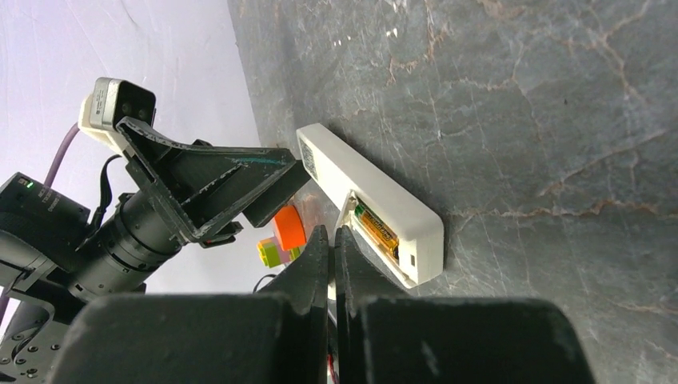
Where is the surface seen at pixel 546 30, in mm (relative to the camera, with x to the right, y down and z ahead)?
(54, -42, 89)

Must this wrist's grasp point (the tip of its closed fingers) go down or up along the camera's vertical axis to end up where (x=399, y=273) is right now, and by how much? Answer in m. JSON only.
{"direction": "down", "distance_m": 0.021}

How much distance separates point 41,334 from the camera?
0.258 metres

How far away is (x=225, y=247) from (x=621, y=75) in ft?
2.293

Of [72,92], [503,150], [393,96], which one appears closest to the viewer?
[503,150]

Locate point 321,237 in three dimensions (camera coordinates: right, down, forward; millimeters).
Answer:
(-6, 16, 126)

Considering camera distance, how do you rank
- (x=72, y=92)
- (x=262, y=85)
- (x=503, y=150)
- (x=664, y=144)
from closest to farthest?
(x=664, y=144) → (x=503, y=150) → (x=262, y=85) → (x=72, y=92)

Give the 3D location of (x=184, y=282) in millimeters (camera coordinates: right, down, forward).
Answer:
(-303, 176, 682)

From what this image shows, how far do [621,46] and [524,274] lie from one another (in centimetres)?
7.4

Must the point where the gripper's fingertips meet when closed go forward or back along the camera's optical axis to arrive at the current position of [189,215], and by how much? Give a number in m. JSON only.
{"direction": "forward", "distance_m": 0.079}

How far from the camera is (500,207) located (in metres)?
0.120

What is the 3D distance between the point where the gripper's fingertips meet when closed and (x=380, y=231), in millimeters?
32

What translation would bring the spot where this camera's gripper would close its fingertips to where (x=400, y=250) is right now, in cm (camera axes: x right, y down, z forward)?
(3.0, 0.9, 0.6)

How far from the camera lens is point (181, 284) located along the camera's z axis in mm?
680

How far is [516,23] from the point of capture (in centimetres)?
9.6

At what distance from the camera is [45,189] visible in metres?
0.251

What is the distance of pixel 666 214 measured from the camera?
2.97 inches

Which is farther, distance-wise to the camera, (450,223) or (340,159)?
(340,159)

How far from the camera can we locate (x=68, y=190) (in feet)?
1.849

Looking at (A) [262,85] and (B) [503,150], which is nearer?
(B) [503,150]

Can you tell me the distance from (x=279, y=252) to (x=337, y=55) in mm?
372

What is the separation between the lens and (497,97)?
4.29 inches

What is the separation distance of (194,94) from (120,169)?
17.7 cm

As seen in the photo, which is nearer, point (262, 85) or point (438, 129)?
point (438, 129)

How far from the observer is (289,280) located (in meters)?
0.087

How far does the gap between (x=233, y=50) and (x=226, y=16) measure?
0.181ft

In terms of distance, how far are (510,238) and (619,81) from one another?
0.059 metres
